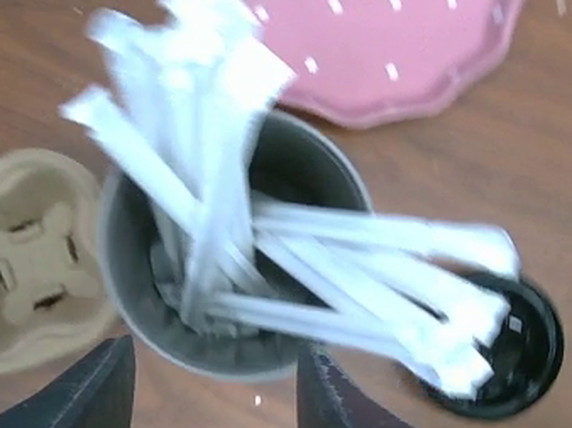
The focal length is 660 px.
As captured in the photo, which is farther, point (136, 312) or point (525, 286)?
point (525, 286)

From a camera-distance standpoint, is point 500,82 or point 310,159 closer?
point 310,159

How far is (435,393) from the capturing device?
1.252 feet

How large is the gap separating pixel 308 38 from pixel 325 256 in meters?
0.189

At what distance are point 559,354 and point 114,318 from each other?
251 millimetres

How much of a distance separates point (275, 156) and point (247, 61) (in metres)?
0.097

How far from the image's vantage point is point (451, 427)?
0.400 m

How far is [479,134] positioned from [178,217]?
0.767 feet

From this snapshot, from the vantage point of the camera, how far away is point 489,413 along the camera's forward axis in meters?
0.384

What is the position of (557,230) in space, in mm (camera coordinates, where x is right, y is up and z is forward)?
(167, -11, 416)

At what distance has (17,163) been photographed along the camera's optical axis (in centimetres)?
32.8

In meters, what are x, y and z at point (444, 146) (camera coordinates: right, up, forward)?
(0.097, 0.041, 0.415)

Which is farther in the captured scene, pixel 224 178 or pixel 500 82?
pixel 500 82

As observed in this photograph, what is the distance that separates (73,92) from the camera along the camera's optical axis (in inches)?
15.70

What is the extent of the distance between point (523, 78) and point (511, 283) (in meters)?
0.131

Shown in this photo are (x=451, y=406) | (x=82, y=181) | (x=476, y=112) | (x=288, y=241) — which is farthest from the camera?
(x=476, y=112)

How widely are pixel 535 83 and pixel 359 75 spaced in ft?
0.370

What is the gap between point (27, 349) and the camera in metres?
0.323

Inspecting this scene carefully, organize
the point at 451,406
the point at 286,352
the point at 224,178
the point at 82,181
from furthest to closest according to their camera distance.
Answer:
the point at 451,406, the point at 82,181, the point at 286,352, the point at 224,178

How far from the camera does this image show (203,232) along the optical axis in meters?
0.264

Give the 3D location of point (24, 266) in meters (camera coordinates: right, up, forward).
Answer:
(-0.148, -0.030, 0.364)

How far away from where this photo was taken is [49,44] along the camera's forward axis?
0.400 meters

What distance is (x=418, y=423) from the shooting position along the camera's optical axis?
0.399 m
